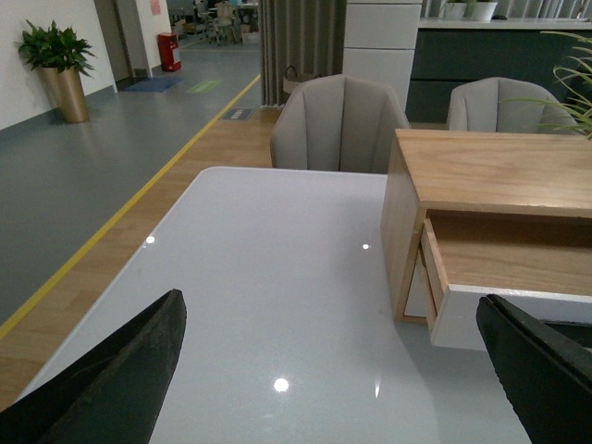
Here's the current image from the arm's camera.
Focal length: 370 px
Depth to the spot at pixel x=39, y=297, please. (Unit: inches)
around 62.9 inches
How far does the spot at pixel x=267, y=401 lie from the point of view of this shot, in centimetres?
around 44.8 centimetres
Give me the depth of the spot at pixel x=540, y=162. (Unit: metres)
around 0.524 metres
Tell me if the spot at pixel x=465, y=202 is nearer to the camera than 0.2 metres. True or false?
false
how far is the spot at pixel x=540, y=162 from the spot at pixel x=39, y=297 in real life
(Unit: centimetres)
around 186.4 centimetres
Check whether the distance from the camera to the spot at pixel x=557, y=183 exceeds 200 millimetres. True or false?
true
